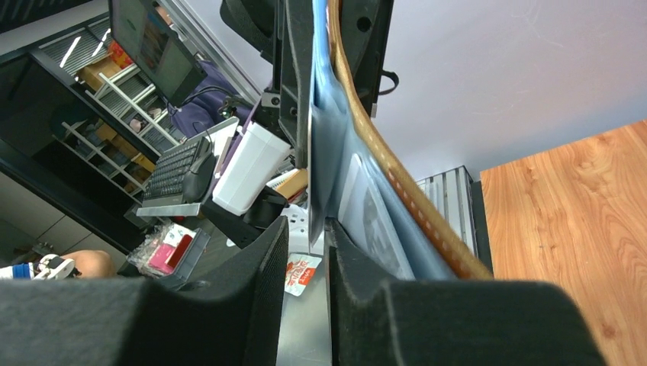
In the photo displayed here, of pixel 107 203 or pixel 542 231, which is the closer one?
pixel 542 231

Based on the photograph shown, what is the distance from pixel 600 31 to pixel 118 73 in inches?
172.12

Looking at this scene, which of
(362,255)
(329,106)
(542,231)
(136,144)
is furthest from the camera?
(136,144)

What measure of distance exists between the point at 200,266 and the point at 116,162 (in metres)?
1.883

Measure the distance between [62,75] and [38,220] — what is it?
1.626 meters

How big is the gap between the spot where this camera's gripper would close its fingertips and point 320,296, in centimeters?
60.8

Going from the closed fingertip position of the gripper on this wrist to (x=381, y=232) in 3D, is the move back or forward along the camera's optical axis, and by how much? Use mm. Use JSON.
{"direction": "back", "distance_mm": 30}

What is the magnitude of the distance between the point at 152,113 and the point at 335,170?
4.442 m

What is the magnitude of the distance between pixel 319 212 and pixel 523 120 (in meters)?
0.619

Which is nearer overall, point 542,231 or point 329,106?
point 329,106

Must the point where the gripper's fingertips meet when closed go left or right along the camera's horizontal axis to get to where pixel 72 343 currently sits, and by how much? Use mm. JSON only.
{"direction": "left", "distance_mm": 17}

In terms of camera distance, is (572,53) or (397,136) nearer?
(572,53)

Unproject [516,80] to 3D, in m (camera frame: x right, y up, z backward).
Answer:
(0.347, 0.178, -0.577)

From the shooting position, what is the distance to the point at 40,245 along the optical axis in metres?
3.471

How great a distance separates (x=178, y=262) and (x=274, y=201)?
326.5cm

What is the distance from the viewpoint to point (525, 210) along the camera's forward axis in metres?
0.554

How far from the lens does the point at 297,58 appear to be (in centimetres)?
16.7

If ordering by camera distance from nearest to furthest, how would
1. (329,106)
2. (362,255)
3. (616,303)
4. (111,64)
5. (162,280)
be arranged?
(362,255) < (329,106) < (616,303) < (162,280) < (111,64)

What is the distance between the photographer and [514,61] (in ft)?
1.829

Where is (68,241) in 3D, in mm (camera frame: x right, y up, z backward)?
(-2741, -655, -3534)

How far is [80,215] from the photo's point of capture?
350.6 centimetres

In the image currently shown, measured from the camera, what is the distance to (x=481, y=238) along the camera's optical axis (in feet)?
1.900

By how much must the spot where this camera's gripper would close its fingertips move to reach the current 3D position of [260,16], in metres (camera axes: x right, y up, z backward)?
(-0.043, 0.154, -0.118)

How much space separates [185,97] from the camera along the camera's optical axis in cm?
68.8

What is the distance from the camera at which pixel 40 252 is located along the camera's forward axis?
3487 millimetres

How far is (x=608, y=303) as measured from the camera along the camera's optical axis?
39.5 cm

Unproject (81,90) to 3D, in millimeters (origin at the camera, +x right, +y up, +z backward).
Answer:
(-2747, 1043, -3734)
